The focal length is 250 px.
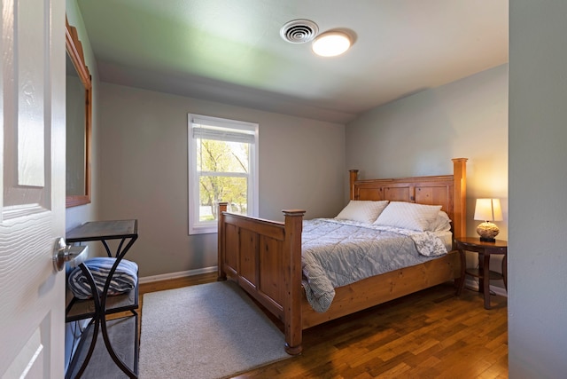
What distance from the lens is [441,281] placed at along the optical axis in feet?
8.73

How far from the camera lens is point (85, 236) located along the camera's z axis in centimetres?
129

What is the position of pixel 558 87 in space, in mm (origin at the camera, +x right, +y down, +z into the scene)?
(952, -353, 854)

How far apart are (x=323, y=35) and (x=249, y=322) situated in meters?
2.51

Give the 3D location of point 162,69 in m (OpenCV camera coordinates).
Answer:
(-1.31, -1.29, 2.67)

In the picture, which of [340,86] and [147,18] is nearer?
[147,18]

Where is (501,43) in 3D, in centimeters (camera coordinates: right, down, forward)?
(199, -133, 225)

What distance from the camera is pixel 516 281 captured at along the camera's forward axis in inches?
37.7

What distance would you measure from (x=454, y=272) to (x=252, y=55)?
10.5ft

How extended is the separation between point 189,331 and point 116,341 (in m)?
0.50

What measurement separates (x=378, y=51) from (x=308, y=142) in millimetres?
2021

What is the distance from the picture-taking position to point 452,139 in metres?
3.07

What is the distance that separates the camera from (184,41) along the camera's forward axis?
2188mm

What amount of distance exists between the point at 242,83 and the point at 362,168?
2.45m

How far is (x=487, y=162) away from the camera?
2.76 m

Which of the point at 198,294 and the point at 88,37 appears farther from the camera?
the point at 198,294

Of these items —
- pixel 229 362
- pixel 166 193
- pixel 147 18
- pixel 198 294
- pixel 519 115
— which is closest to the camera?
pixel 519 115

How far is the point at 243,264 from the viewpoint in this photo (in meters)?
2.55

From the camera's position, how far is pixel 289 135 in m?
4.06

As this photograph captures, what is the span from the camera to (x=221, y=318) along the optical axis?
2.16 metres

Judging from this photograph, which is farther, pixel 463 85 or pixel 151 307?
pixel 463 85

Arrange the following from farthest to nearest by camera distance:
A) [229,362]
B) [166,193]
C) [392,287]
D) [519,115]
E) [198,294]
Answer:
[166,193] > [198,294] > [392,287] > [229,362] > [519,115]

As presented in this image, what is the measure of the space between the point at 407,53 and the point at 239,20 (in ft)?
5.32
